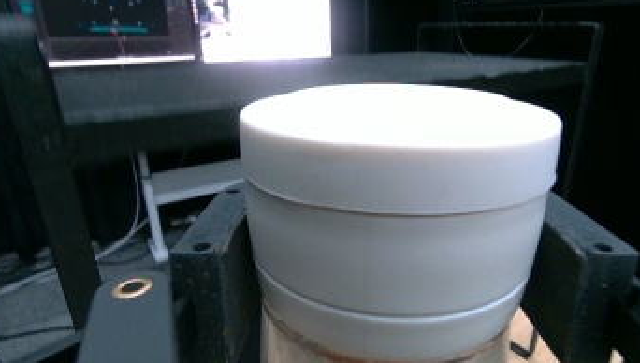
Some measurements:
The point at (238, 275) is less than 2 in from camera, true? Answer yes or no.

no

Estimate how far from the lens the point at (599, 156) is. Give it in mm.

1070 mm

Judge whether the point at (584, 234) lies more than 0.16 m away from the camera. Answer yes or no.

no

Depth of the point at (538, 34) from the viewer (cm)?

120.1 cm

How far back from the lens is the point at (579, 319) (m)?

0.069 m

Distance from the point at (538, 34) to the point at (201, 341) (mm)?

1403 mm

